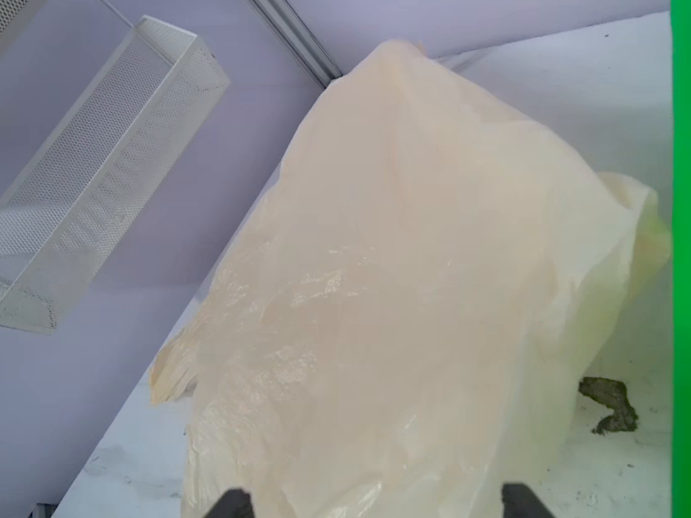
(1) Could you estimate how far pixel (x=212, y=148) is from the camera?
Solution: 24.7 inches.
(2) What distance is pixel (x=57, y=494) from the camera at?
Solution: 24.1 inches.
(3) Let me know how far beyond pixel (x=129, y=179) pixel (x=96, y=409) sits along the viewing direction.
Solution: 6.6 inches.
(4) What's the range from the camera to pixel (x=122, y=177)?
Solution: 17.3 inches.
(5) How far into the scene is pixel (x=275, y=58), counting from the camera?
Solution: 25.7 inches.
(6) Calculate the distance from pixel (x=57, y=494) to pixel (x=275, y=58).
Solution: 26.3 inches.
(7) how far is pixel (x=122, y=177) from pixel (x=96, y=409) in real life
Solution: 13.8 inches.
